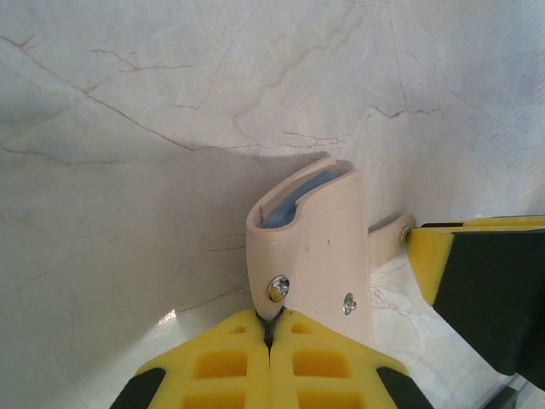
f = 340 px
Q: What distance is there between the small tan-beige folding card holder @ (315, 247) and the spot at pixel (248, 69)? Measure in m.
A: 0.065
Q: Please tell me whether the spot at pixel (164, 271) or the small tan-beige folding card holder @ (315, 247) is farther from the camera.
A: small tan-beige folding card holder @ (315, 247)
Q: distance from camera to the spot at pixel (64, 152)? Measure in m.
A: 0.078
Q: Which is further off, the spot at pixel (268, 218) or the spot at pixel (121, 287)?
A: spot at pixel (268, 218)
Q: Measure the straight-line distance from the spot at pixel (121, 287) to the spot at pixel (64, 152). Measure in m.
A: 0.038
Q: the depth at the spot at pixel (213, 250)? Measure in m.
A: 0.107
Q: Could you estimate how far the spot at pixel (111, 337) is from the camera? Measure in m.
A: 0.091
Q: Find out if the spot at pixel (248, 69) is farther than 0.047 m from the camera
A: yep
